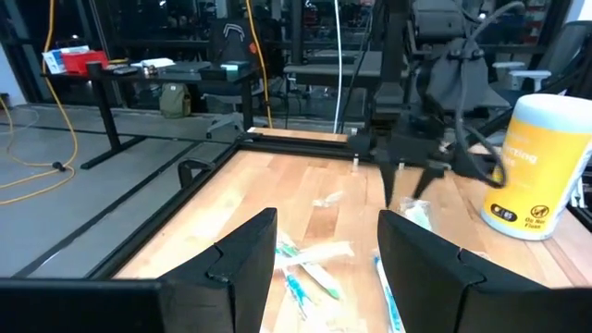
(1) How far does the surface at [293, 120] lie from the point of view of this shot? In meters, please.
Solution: 3.56 meters.
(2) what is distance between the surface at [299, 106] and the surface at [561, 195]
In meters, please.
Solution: 3.32 meters.
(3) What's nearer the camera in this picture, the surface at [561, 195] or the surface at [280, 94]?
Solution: The surface at [561, 195].
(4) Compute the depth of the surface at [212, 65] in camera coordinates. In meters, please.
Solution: 2.35 meters.
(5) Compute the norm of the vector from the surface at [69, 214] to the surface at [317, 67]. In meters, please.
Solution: 1.95 meters.
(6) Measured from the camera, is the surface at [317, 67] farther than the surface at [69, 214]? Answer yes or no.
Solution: No.
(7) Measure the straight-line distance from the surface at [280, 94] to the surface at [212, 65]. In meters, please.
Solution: 1.31 meters.
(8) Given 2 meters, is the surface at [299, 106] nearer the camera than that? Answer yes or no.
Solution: No.
